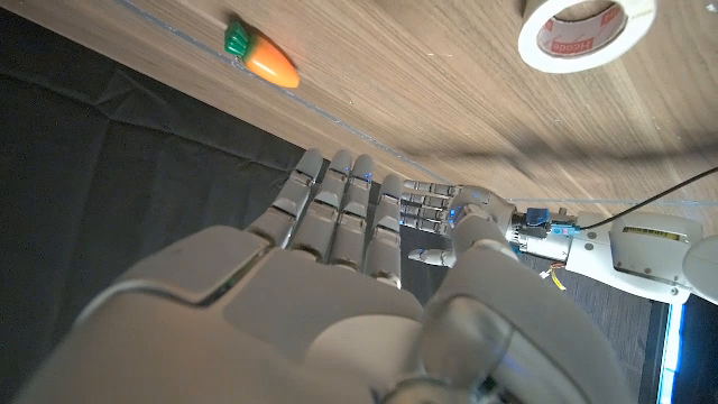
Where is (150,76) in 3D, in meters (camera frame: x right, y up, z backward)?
(-0.457, 0.266, -0.536)

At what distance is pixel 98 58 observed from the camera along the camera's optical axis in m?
0.499

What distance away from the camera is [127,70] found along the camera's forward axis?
520 millimetres

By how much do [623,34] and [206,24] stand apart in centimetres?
40.0

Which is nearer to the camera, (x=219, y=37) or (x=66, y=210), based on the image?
(x=219, y=37)

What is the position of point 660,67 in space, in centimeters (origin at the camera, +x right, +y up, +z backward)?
(23.3, 10.4, -19.6)

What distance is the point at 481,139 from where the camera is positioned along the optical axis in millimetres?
379

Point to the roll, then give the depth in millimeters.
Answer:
(585, 31), 176 millimeters

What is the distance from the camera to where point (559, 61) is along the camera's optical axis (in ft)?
0.597

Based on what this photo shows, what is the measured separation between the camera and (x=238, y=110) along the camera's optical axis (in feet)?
1.831

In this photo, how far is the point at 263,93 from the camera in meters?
0.442

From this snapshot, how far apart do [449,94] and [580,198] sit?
368 millimetres

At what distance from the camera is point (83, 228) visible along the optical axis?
50.3 cm

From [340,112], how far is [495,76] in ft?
0.811

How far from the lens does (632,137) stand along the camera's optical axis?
0.279 meters

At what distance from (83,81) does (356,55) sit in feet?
1.929

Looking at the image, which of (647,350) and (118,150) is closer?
(118,150)

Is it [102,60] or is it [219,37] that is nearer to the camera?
[219,37]
